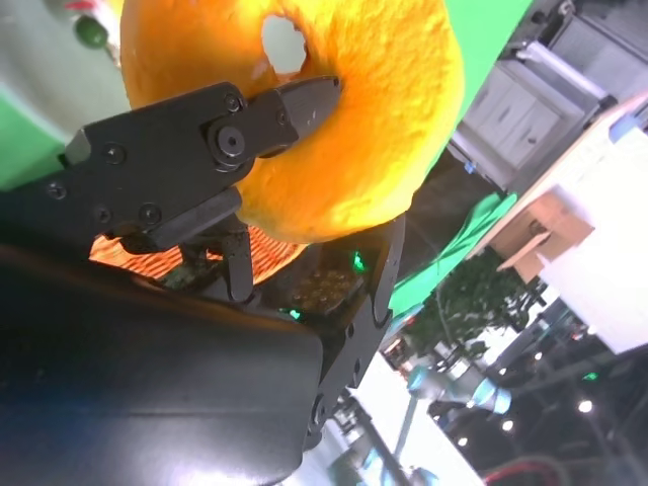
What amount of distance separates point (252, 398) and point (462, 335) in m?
4.736

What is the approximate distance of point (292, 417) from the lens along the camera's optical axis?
0.246ft

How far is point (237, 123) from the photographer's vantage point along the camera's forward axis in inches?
3.11

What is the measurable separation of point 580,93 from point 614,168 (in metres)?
0.542

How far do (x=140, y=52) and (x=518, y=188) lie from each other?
7.535ft

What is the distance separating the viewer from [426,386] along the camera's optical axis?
60.31 inches

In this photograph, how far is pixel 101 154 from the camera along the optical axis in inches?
2.53

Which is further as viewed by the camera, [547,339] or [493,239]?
[547,339]

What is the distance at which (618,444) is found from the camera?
3.844 metres

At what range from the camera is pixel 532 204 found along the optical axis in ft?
7.145

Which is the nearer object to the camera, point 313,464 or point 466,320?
point 313,464

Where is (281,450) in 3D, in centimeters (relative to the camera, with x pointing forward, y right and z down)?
(7.4, -0.9, 4.0)

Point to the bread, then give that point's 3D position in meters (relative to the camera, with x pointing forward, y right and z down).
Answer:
[337,115], at (0.101, 0.002, -0.033)

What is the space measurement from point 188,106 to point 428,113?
0.058 metres

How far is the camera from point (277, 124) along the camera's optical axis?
86 millimetres

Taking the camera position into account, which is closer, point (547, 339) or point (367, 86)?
point (367, 86)

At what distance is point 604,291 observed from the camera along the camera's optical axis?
7.747 ft

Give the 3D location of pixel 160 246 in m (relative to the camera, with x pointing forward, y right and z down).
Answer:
(0.074, -0.032, 0.001)
